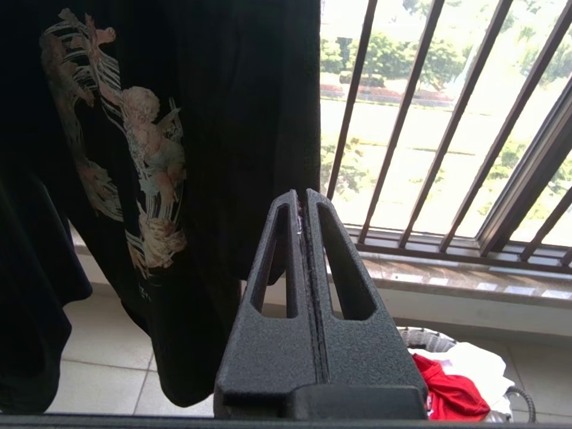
### Camera distance of the spot at <406, 32>, in centimeters? Roughly is fine. Answer in JSON.
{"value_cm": 84}

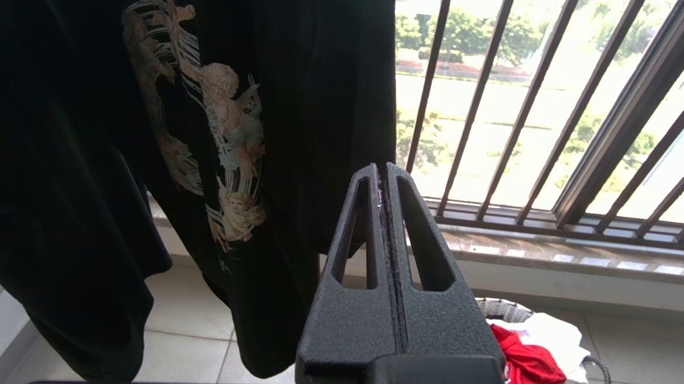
### Camera distance of the spot at <164, 370>, in centimeters? Roughly is fine. Answer in JSON.
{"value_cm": 117}

